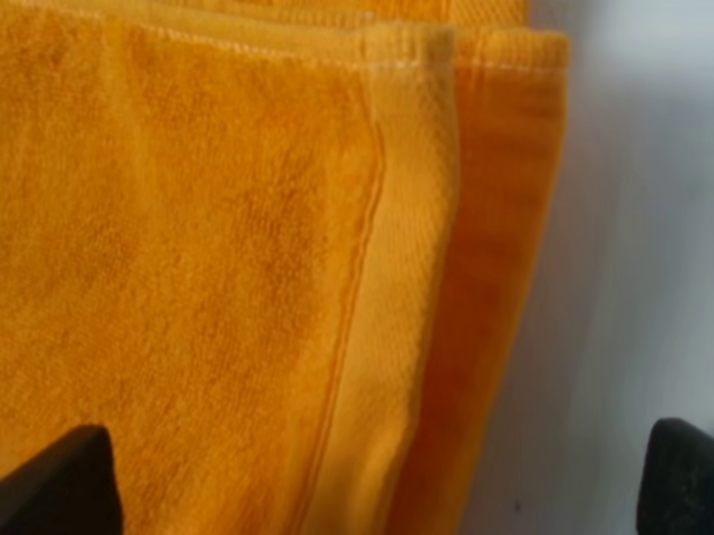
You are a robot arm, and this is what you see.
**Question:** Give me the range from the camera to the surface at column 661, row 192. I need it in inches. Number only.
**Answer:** 5

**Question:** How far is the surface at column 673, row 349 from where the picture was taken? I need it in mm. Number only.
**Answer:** 124

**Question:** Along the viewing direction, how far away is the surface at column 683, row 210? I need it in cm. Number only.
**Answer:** 12

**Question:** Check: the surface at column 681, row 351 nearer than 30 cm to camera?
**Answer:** yes

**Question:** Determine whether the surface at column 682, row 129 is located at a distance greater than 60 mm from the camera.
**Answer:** yes

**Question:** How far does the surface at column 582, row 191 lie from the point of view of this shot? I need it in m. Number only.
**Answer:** 0.13

